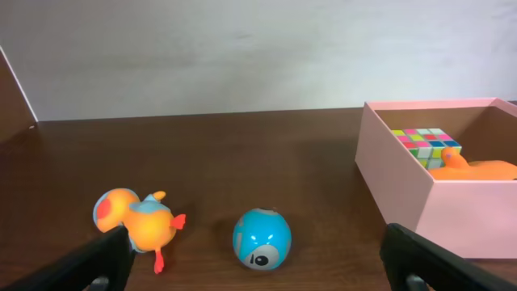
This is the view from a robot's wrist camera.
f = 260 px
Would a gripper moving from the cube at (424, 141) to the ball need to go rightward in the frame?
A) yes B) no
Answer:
B
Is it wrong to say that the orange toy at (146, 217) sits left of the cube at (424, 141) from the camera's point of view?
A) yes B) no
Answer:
B
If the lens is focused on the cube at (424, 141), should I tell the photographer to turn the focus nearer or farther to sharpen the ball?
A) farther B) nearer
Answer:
B
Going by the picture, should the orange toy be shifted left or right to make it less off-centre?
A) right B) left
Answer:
A
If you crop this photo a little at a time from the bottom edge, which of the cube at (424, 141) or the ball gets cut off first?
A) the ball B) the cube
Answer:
A
